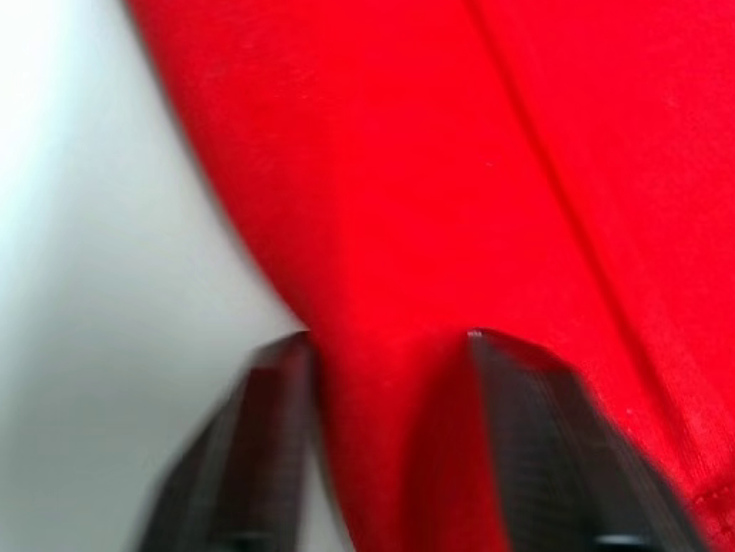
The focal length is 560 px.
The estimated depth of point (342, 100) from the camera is 10.7 centimeters.
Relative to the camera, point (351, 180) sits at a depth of 10.3 centimeters.
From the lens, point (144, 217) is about 10.7 centimeters away.
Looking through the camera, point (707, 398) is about 10.4 centimeters away.
